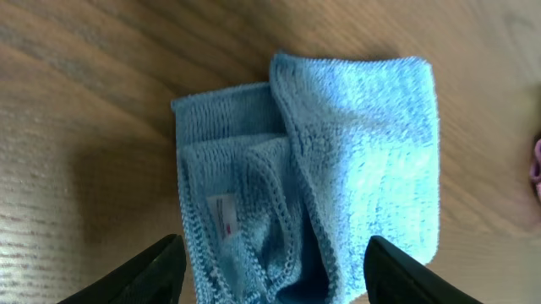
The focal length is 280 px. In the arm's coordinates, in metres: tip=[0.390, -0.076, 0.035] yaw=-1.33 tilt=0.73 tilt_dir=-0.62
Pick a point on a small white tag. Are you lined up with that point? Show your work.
Small white tag: pixel (222, 207)
Spot straight below the gripper: (248, 237)
Gap right in the image ≈ -0.009 m
Gap up in the image ≈ 0.011 m
Image right, in the arm's axes = (cos(yaw), sin(yaw)) = (cos(-1.33), sin(-1.33)) = (0.238, -0.971)
Image up, in the arm's axes = (-sin(yaw), cos(yaw)) = (0.971, 0.238)
Move = gap right × image right + gap up × image up = -0.009 × (0.238, -0.971) + 0.011 × (0.971, 0.238) = (0.009, 0.011) m
New position = tip + move = (0.390, -0.076) + (0.009, 0.011) = (0.399, -0.065) m
Distance to move = √(0.009² + 0.011²) = 0.014 m
Lined up (within 0.02 m)? 0.014 < 0.02, so yes
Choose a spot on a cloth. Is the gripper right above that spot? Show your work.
Cloth: pixel (308, 147)
Spot straight below the gripper: (248, 237)
Gap right in the image ≈ 0.025 m
Gap up in the image ≈ 0.036 m
Image right, in the arm's axes = (cos(yaw), sin(yaw)) = (cos(-1.33), sin(-1.33)) = (0.238, -0.971)
Image up, in the arm's axes = (-sin(yaw), cos(yaw)) = (0.971, 0.238)
Move = gap right × image right + gap up × image up = 0.025 × (0.238, -0.971) + 0.036 × (0.971, 0.238) = (0.041, -0.016) m
New position = tip + move = (0.390, -0.076) + (0.041, -0.016) = (0.431, -0.092) m
Distance to move = √(0.041² + (-0.016)²) = 0.044 m
Lined up (within 0.02 m)? 0.044 ≥ 0.02, so no
